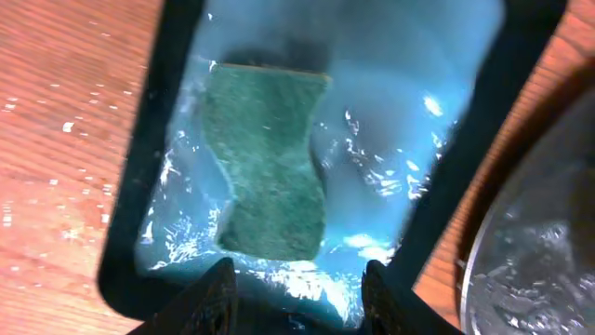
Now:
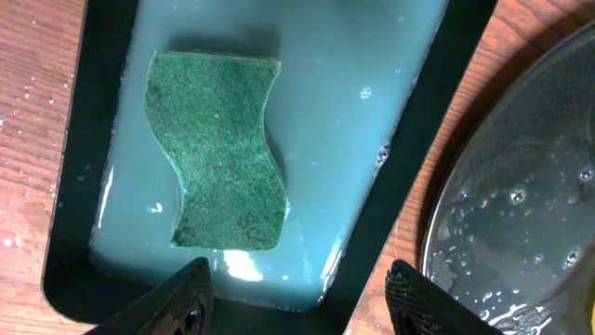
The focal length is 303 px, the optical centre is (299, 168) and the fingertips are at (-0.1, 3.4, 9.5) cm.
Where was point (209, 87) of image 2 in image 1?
[262, 100]
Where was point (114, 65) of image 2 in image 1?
[174, 75]
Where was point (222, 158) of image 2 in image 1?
[269, 169]
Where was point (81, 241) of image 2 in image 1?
[129, 239]
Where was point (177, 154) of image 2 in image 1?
[228, 162]
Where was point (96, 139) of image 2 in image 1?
[152, 143]
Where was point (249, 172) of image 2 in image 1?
[293, 183]
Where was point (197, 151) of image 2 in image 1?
[246, 160]
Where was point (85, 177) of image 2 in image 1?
[140, 179]
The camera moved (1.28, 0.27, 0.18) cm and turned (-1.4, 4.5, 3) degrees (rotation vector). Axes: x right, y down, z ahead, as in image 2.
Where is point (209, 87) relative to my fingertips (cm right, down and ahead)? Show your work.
In image 1: (262, 100)
Lens distortion: small
Corrected for the turn = (262, 100) rotated by (1.4, -4.5, -3) degrees = (233, 94)
Parallax in x = 233 - 209 = 24 px
Pixels from centre = 233 - 299 = -66 px
Depth = (focal length * move right - pixels from centre * move ahead) / parallax = (303 * 1.28 - (-66) * 0.18) / 24 = (387.84 - (-11.88)) / 24 = 399.72 / 24 = 16.7 cm
Right of the camera = (x - centre x) * depth / focal length = (209 - 299) * 16.7 / 303 = -5.0 cm
Down from the camera = (y - centre y) * depth / focal length = (87 - 168) * 16.7 / 303 = -4.5 cm
Offset = (right, down, depth) - fingertips = (-5.0, -4.5, 16.7) - (-0.1, 3.4, 9.5) = (-4.9, -7.9, 7.2) cm
Between the fingers? no
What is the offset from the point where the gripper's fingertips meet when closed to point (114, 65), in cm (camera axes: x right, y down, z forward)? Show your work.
In image 1: (174, 75)
Lens distortion: small
Corrected for the turn = (174, 75) rotated by (1.4, -4.5, -3) degrees = (139, 71)
Parallax in x = 139 - 114 = 25 px
Pixels from centre = 139 - 299 = -160 px
Depth = (focal length * move right - pixels from centre * move ahead) / parallax = (303 * 1.28 - (-160) * 0.18) / 25 = (387.84 - (-28.8)) / 25 = 416.64 / 25 = 16.7 cm
Right of the camera = (x - centre x) * depth / focal length = (114 - 299) * 16.7 / 303 = -10.2 cm
Down from the camera = (y - centre y) * depth / focal length = (65 - 168) * 16.7 / 303 = -5.7 cm
Offset = (right, down, depth) - fingertips = (-10.2, -5.7, 16.7) - (-0.1, 3.4, 9.5) = (-10.1, -9.1, 7.2) cm
Between the fingers? no
